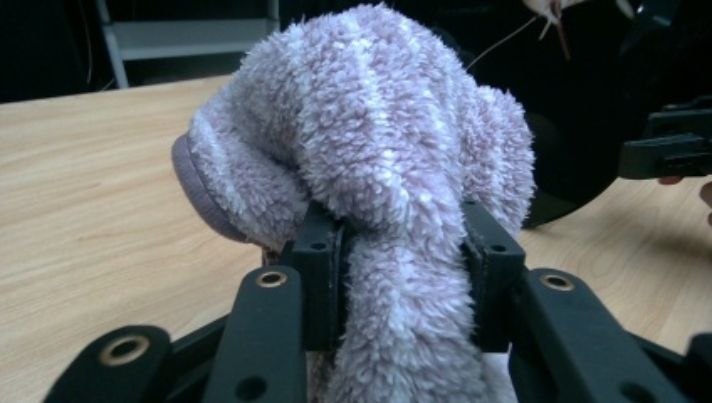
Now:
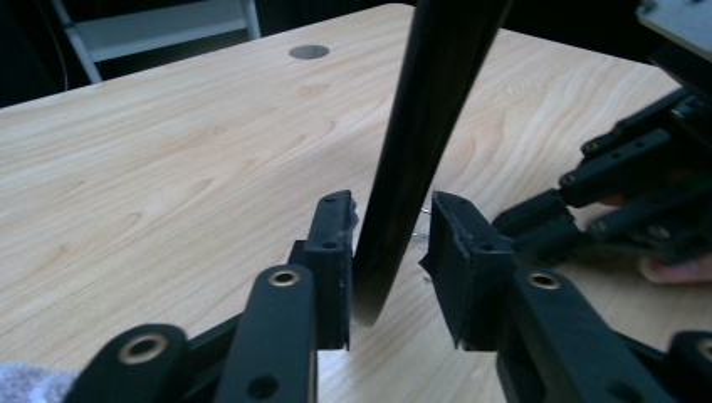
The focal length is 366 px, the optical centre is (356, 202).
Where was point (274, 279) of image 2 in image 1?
on the gripper
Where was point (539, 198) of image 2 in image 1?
moved
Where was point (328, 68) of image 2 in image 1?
hidden
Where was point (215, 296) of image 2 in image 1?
hidden
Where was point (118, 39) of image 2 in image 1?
[148, 42]
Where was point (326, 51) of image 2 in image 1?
hidden
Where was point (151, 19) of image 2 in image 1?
[183, 29]
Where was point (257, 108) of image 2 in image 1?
hidden
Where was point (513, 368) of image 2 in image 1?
on the gripper
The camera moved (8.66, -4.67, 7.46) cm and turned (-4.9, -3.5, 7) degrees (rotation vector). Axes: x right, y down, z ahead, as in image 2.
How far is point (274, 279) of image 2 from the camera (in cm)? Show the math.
In image 1: it moves with the camera, so can't triangulate
Depth ~ 6.9 cm
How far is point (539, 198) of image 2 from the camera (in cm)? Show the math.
In image 1: it moved, so can't triangulate
Depth ~ 19.5 cm
